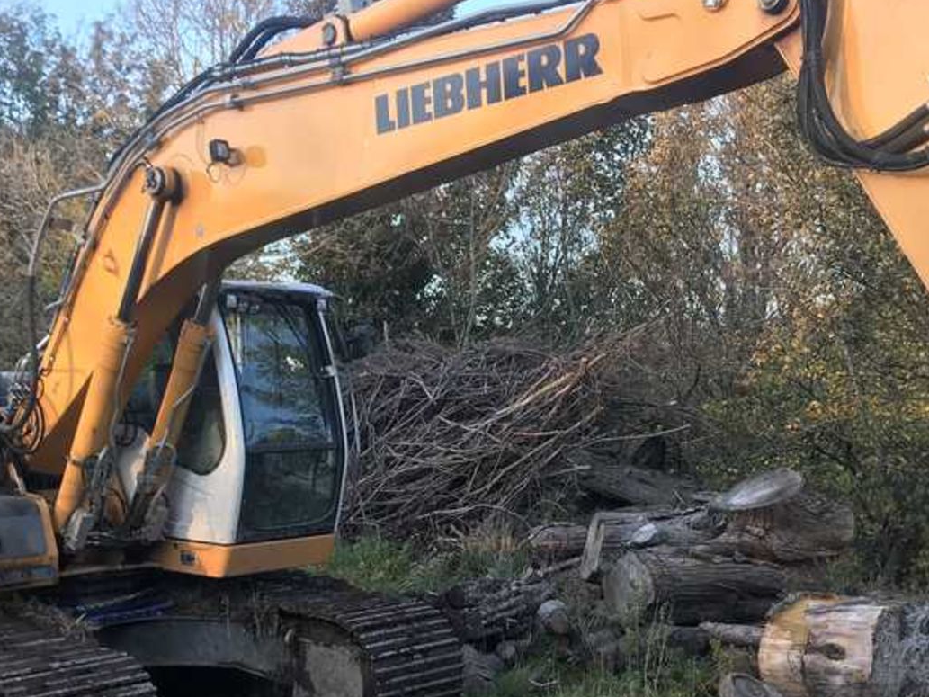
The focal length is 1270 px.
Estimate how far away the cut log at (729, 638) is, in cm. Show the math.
Edge pixels: (698, 629), (762, 633)
Physical size ≈ 34.5 cm
Apparent size = √((762 − 698)² + (633 − 629)²) = 64 px
Distance = focal length × physical size / apparent size = 1270 × 34.5 / 64 = 684.6 cm
